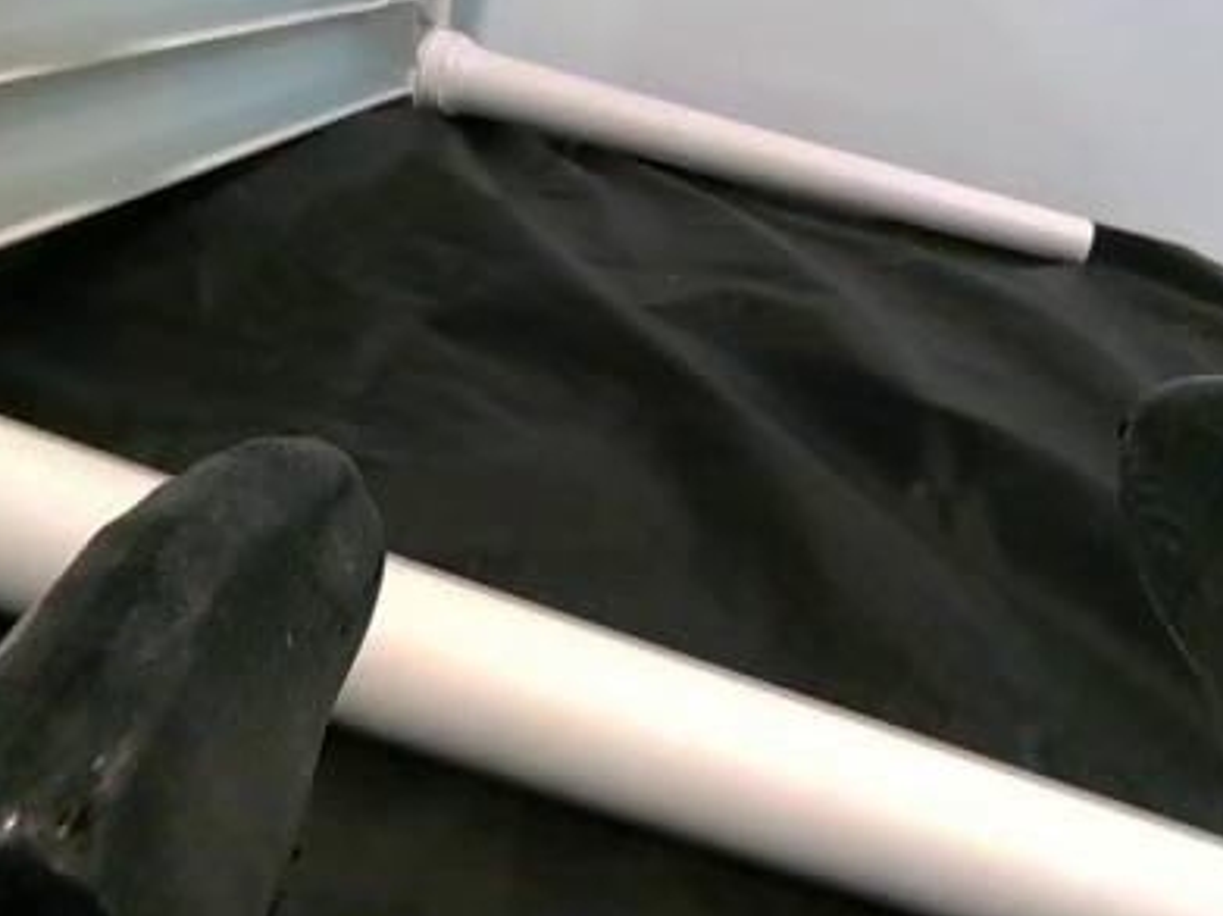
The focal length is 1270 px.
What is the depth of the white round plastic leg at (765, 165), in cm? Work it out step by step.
Actual size: about 37.1 cm
Endpoints: (419, 62), (1079, 258)
Size in the image = sqrt((1079 - 419)^2 + (258 - 62)^2) = 688 px
Depth = focal length * actual size / size in the image = 1270 * 37.1 / 688 = 68.5 cm
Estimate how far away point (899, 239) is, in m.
0.668
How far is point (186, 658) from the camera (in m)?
0.068
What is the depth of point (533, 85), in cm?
69.2
